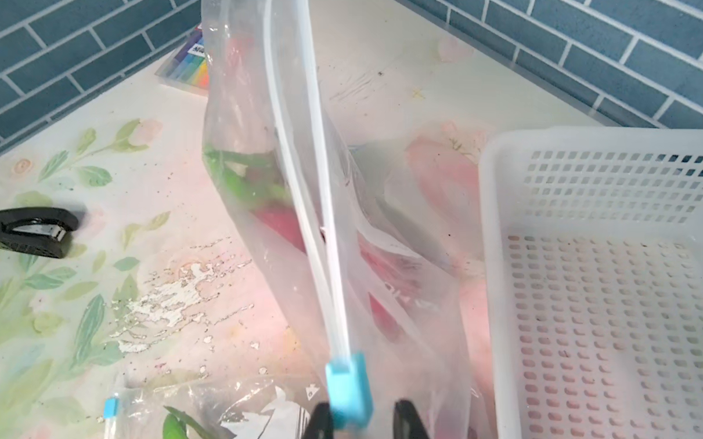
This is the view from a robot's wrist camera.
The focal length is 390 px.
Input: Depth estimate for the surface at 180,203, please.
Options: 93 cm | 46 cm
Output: 46 cm
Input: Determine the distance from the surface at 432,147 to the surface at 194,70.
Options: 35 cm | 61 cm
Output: 35 cm
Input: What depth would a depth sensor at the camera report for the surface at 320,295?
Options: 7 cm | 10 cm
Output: 10 cm
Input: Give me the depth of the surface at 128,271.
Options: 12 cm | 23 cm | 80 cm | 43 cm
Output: 43 cm
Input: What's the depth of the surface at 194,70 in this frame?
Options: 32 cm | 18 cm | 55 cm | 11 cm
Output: 55 cm
